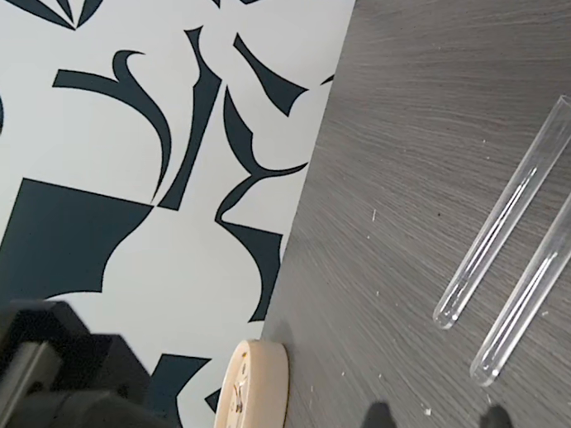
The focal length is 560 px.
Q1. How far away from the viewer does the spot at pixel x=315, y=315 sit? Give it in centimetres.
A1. 57.3 centimetres

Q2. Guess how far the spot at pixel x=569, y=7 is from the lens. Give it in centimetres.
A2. 27.1 centimetres

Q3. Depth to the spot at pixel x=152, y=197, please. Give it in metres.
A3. 0.727 metres

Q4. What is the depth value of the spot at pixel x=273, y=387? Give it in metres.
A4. 0.590 metres

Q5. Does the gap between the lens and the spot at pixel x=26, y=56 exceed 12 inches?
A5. Yes

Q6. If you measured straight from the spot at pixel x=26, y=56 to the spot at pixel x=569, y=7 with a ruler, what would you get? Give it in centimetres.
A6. 57.4 centimetres

